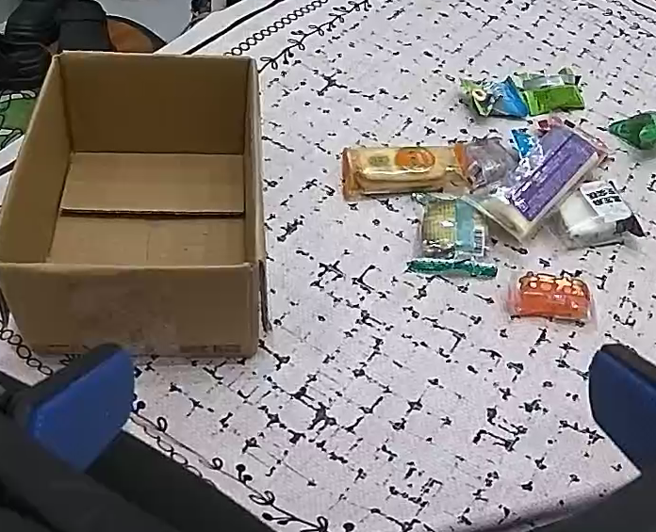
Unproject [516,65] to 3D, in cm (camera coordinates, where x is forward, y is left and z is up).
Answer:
(66.5, -19.0, 19.9)

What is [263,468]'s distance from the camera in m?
0.39

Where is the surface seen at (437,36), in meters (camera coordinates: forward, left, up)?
(0.683, -0.112, 0.234)

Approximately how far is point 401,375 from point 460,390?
38 millimetres

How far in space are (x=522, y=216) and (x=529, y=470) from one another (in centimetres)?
18.8

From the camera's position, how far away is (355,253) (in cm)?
50.1

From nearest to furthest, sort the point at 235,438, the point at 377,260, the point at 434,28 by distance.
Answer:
the point at 235,438
the point at 377,260
the point at 434,28

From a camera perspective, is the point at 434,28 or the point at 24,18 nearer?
the point at 434,28

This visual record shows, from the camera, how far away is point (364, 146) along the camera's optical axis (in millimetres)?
578

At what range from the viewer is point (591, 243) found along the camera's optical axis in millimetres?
507

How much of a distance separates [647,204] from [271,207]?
310 mm

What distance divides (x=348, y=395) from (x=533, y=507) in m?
0.13

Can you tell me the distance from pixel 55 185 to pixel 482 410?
13.07 inches

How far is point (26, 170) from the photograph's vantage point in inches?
16.19

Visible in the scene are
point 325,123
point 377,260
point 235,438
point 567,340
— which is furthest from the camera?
point 325,123

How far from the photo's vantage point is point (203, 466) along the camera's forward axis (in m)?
0.39

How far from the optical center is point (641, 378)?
0.11 metres

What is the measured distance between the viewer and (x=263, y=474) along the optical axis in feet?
1.28

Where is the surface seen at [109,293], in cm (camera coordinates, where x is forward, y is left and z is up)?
(36.7, 11.8, -1.6)

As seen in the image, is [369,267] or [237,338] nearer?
[237,338]

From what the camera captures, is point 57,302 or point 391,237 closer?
point 57,302

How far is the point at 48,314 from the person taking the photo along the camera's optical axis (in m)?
0.38

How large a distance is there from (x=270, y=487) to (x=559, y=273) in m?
0.26
